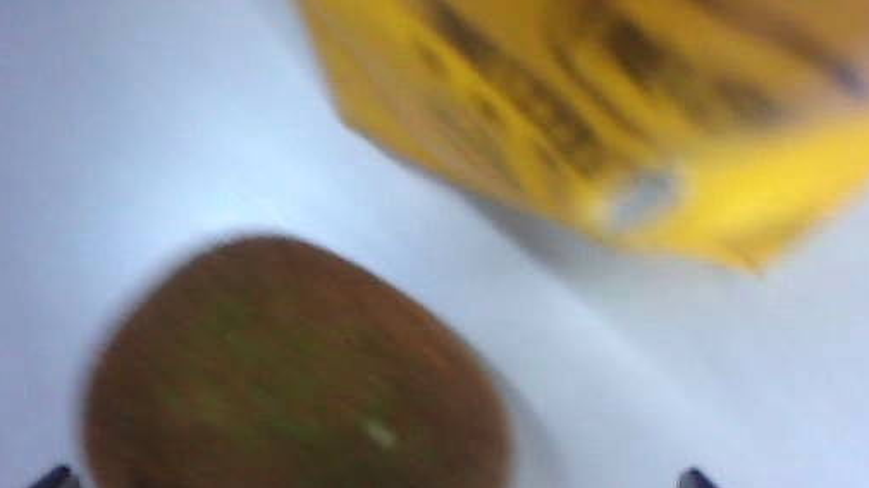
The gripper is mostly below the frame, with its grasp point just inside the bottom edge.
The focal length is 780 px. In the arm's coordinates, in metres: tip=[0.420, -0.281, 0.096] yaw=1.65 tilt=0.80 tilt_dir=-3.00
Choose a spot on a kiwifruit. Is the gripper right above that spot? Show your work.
Kiwifruit: pixel (296, 414)
Going straight down, the gripper lands at: (398, 465)
Error right in the picture: about -0.015 m
Error up in the picture: about 0.007 m
Picture right, in the arm's axes = (cos(yaw), sin(yaw)) = (cos(1.65), sin(1.65)) = (-0.079, 0.997)
Picture up, in the arm's axes = (-sin(yaw), cos(yaw)) = (-0.997, -0.079)
Move = error right * picture right + error up * picture up = -0.015 * (-0.079, 0.997) + 0.007 * (-0.997, -0.079) = (-0.006, -0.016) m
New position = tip + move = (0.420, -0.281) + (-0.006, -0.016) = (0.414, -0.297) m
Distance to move = sqrt((-0.006)^2 + (-0.016)^2) = 0.017 m
Lined up (within 0.02 m)? 0.017 < 0.02, so yes
